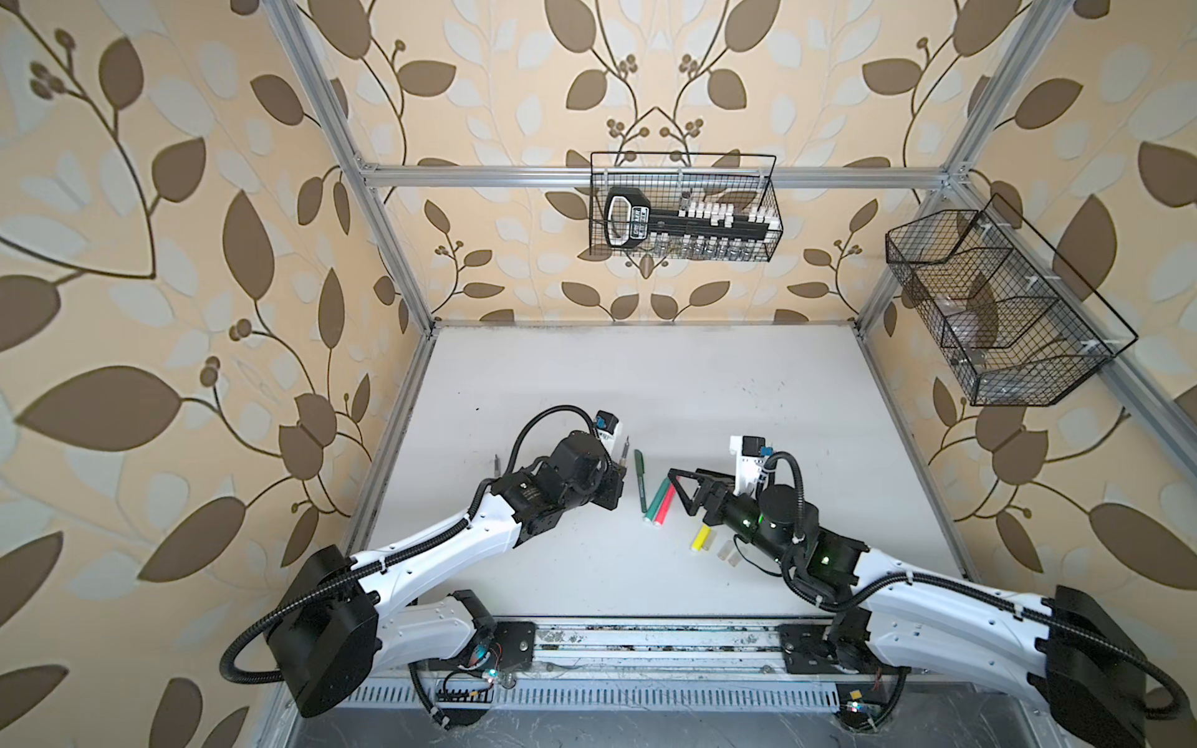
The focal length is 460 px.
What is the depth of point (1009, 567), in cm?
80.5
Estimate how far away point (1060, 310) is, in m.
0.674
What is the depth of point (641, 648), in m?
0.761
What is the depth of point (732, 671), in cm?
74.0
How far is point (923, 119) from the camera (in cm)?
86.3
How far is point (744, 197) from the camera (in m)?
0.956
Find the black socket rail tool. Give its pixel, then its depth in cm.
(699, 229), 83.4 cm
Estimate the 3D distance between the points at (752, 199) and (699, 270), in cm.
21.5
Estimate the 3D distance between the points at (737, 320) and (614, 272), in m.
0.373
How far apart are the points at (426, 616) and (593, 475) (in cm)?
27.2
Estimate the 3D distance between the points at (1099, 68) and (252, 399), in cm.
132.8
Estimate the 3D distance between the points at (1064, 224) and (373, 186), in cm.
122.5
